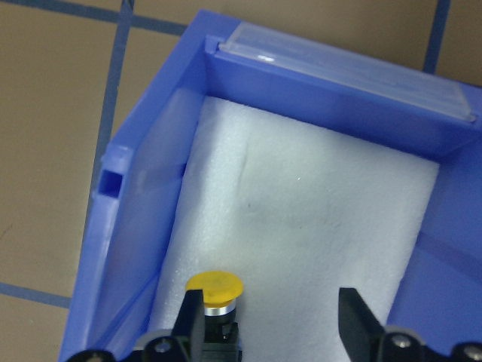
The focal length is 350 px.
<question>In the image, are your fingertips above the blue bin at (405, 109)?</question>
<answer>Nope.</answer>
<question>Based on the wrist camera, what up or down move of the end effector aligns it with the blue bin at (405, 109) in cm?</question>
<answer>The up/down offset of the blue bin from the tool axis, in the end effector's frame, is 9.5 cm up.</answer>
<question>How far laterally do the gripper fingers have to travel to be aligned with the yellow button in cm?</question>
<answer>The left/right displacement of the yellow button relative to the tool tip is 2.7 cm to the left.</answer>
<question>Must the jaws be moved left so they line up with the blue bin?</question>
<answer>Nope.</answer>
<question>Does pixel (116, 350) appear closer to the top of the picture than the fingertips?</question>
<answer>Nope.</answer>
